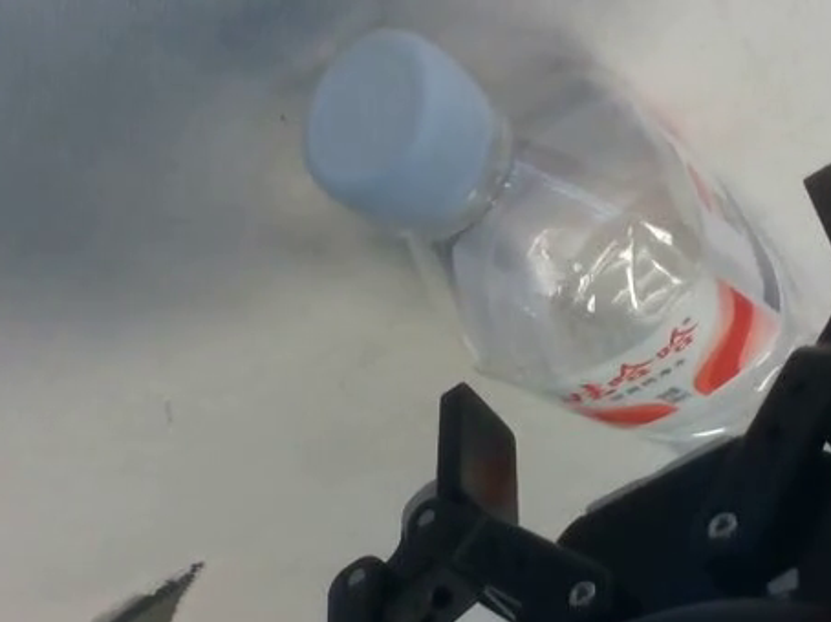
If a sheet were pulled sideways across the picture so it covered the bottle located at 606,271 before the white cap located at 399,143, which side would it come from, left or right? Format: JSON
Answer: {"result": "right"}
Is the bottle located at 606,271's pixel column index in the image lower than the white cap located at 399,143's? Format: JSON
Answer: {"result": "no"}
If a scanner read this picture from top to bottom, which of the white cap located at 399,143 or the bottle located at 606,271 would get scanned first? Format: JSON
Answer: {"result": "the white cap"}
